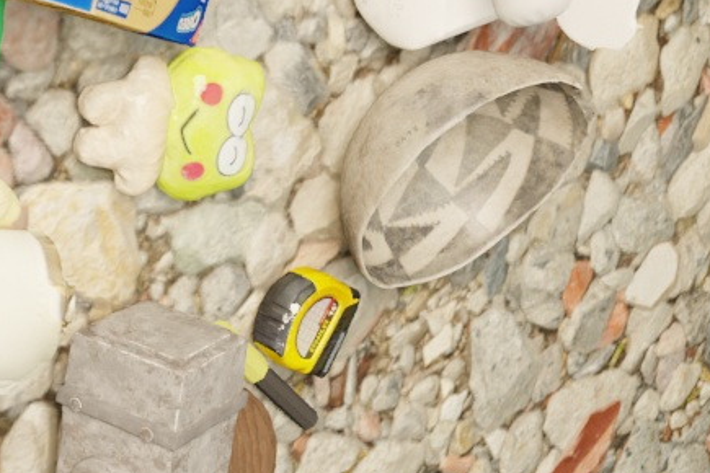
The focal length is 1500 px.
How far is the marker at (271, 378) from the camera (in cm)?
95.7
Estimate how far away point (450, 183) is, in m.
0.896
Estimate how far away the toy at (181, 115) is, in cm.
83.3
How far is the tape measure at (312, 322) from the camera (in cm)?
94.7
